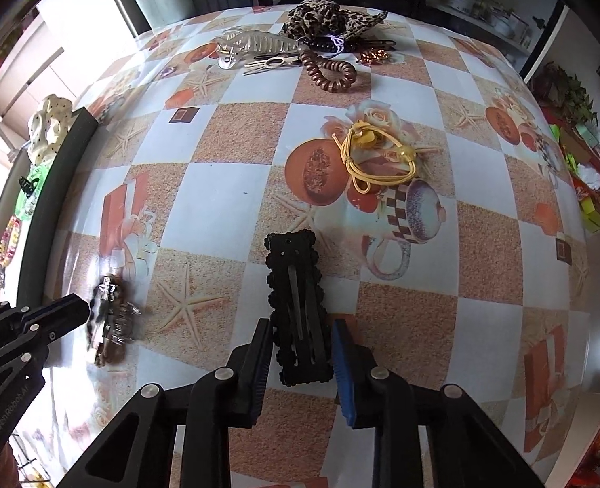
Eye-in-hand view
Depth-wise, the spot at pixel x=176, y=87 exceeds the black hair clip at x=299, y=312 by 80 millimeters.
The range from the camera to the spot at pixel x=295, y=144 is 164 millimeters.
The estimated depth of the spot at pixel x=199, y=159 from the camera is 166 millimeters.
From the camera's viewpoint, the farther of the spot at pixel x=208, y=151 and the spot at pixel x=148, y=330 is the spot at pixel x=208, y=151.
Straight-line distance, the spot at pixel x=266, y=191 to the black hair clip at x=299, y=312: 78 millimeters.
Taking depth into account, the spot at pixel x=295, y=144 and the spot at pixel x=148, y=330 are 159 millimeters apart.
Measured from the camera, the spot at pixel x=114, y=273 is 143 millimeters away.
